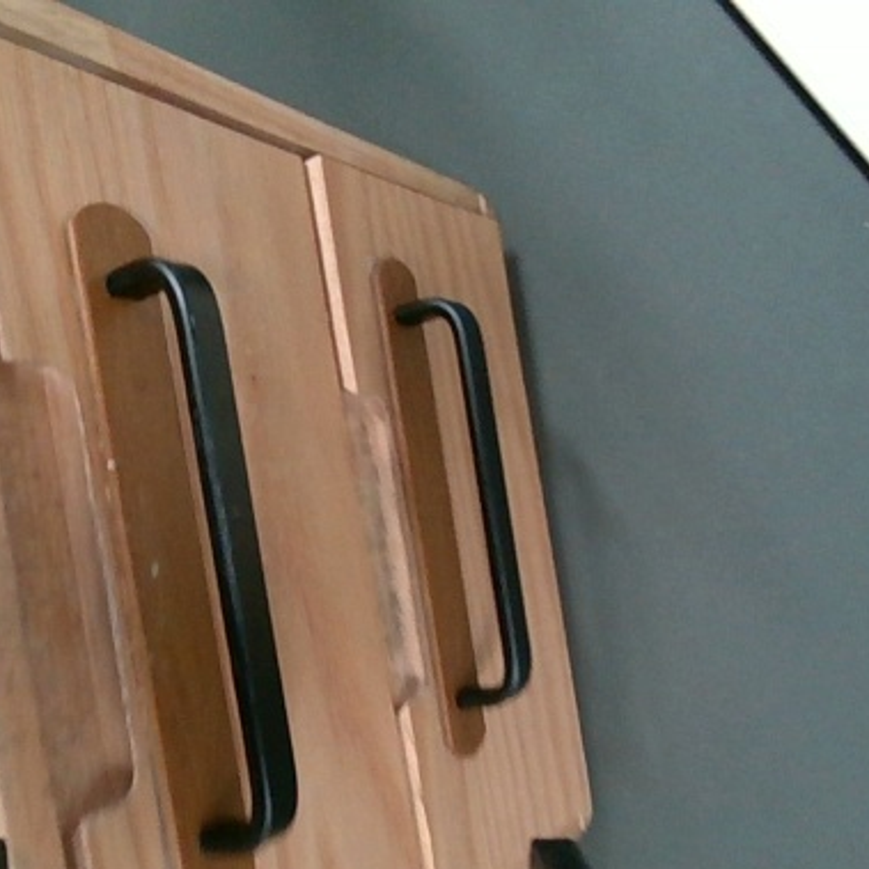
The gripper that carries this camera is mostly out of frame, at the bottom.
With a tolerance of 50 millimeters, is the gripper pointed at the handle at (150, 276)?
no
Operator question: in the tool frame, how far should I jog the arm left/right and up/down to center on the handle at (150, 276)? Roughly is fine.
left by 4 centimeters; up by 12 centimeters
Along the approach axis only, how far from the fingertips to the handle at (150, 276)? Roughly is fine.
roughly 10 centimeters
